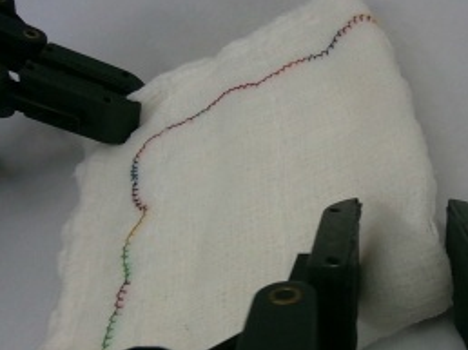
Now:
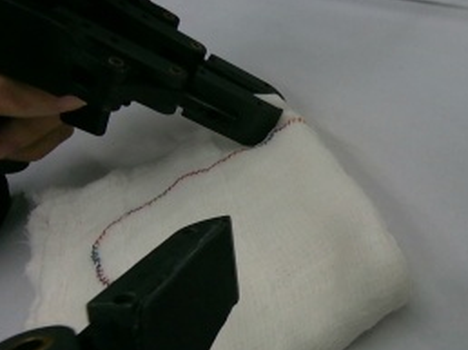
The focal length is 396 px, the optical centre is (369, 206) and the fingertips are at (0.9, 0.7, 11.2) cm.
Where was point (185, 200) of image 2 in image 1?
[229, 121]
